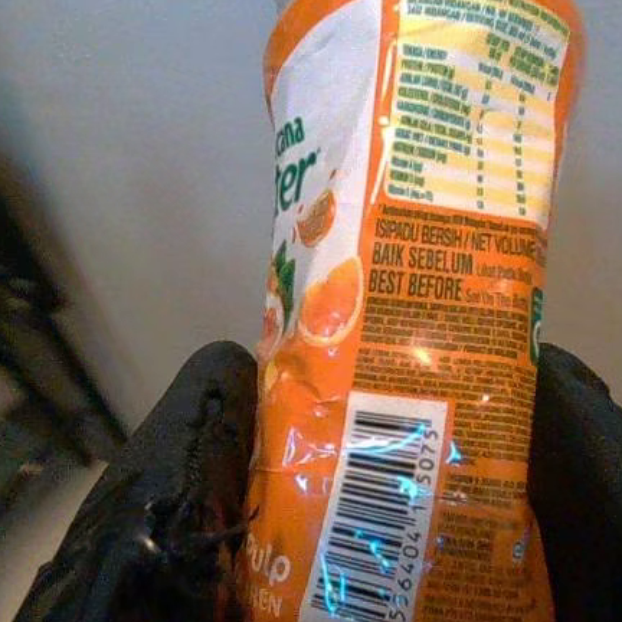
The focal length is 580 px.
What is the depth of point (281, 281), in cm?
7.9
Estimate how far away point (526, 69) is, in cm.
7.6
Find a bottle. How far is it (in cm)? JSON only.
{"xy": [408, 305], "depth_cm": 6.9}
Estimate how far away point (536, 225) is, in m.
0.074
